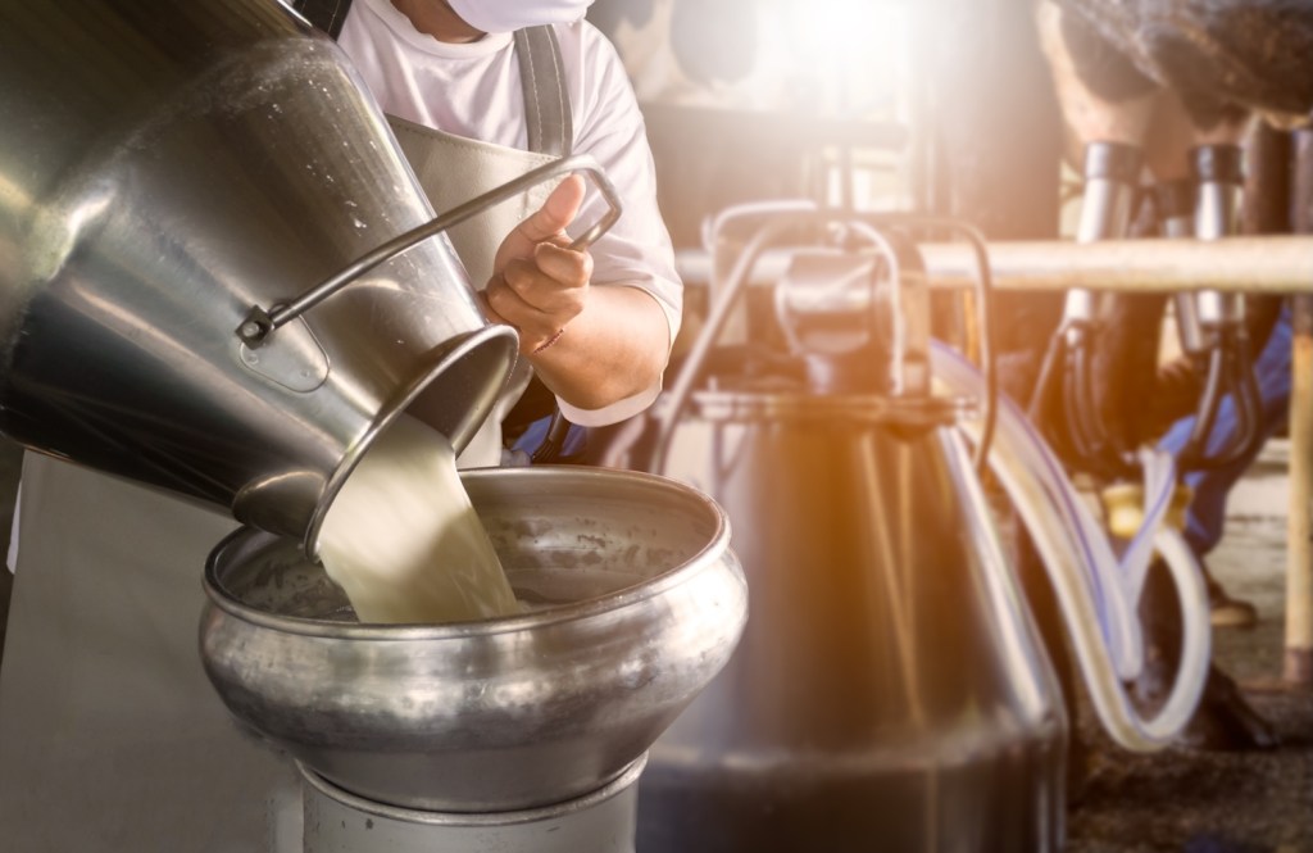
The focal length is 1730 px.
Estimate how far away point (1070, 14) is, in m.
2.13
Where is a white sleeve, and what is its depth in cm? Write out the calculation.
Position in the image: (632, 182)
Endpoints: (593, 25), (648, 404)
Span in the image = sqrt((648 - 593)^2 + (404 - 25)^2) = 383 px
Real span ≈ 33.4 cm
Depth = focal length * real span / span in the image = 1730 * 33.4 / 383 = 150.9 cm
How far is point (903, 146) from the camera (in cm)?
215.0
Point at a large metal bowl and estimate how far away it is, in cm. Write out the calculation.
Position in the image: (489, 676)
Endpoints: (225, 703), (745, 593)
Span in the image = sqrt((745 - 225)^2 + (703 - 593)^2) = 532 px
Real span ≈ 31.4 cm
Depth = focal length * real span / span in the image = 1730 * 31.4 / 532 = 102.1 cm
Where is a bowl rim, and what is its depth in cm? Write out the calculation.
Position in the image: (498, 624)
Endpoints: (207, 603), (726, 529)
Span in the image = sqrt((726 - 207)^2 + (603 - 529)^2) = 524 px
Real span ≈ 30.8 cm
Depth = focal length * real span / span in the image = 1730 * 30.8 / 524 = 101.7 cm
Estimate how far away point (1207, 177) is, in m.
2.12
